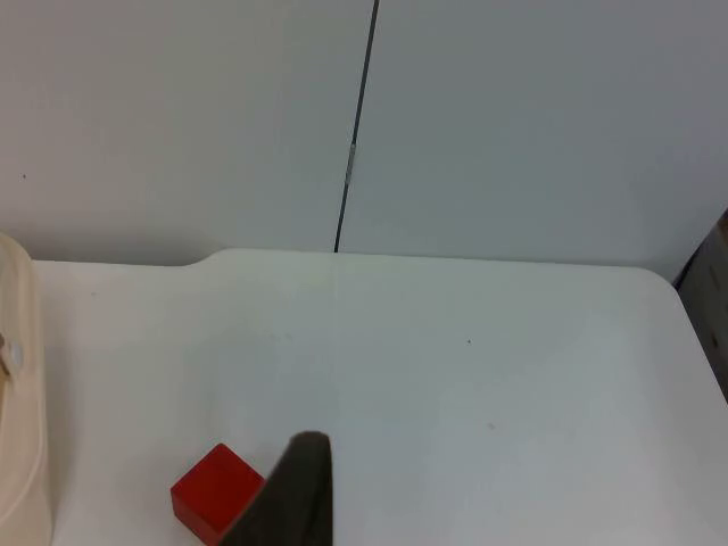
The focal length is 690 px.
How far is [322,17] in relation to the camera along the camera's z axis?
0.53 metres

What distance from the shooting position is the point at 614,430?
2.081 feet

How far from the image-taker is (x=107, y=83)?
1.839 ft

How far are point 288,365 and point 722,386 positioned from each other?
47.6cm

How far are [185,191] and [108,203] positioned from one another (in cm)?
7.4

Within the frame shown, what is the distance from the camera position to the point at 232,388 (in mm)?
608

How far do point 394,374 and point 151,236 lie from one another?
28.0cm

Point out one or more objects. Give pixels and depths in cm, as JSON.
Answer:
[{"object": "grey partition wall", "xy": [511, 125], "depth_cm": 62.2}, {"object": "red block", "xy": [216, 490], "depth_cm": 49.5}]

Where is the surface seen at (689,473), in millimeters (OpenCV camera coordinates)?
(288, 159, 616)

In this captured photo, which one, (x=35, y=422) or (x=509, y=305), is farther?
(x=509, y=305)

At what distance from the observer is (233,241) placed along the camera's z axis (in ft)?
2.33

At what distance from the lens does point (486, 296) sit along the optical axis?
72.2 cm

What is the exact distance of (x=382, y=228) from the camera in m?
0.71

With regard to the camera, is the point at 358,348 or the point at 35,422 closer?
the point at 35,422

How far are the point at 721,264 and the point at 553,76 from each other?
12.86 inches

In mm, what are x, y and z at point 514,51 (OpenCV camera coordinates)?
(123, -195, 565)

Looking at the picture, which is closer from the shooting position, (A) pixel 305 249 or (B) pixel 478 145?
(B) pixel 478 145

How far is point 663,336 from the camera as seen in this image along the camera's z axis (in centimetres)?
72.0
